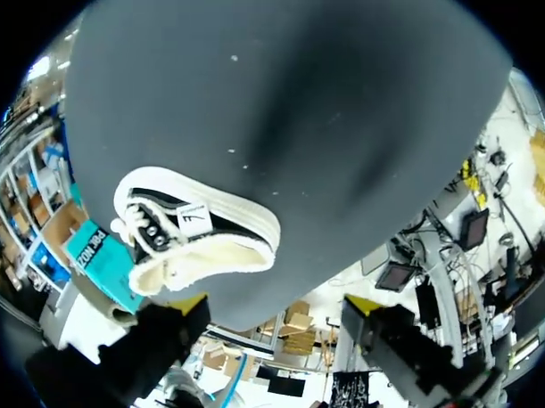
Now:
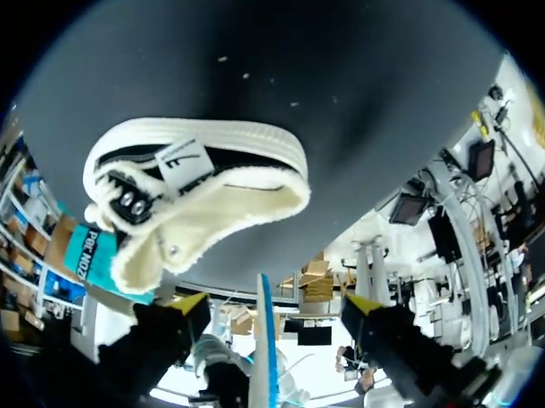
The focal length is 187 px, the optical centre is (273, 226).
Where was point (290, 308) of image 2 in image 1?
[265, 354]
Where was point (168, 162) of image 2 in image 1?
[184, 217]
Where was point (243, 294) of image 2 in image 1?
[223, 330]
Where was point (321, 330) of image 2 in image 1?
[294, 381]
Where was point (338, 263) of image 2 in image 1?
[322, 320]
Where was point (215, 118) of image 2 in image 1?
[222, 189]
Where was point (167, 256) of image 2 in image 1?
[167, 276]
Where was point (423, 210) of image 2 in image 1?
[409, 278]
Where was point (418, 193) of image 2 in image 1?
[407, 262]
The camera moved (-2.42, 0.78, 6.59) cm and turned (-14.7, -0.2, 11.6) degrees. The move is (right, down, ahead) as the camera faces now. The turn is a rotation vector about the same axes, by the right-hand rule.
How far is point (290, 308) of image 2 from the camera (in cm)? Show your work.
In image 1: (265, 354)
Lens distortion: too large to triangulate
Depth by eye ≈ 140.7 cm
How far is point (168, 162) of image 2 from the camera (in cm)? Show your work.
In image 1: (184, 217)
Lens distortion: too large to triangulate
Depth by eye ≈ 11.0 cm
